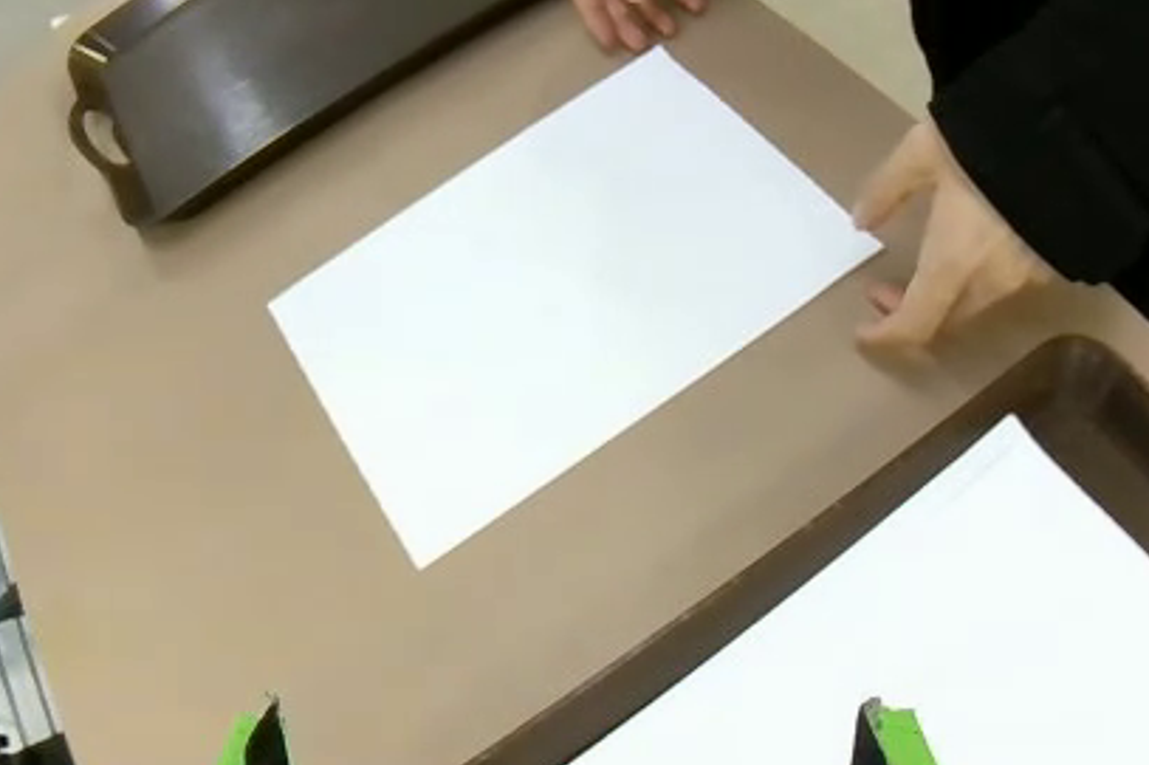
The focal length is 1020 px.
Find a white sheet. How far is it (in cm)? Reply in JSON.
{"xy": [540, 303], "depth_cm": 55.7}
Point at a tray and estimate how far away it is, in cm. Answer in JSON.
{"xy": [1141, 464], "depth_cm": 43.1}
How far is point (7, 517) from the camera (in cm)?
58.2
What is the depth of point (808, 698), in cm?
42.5
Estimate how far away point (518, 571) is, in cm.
48.9
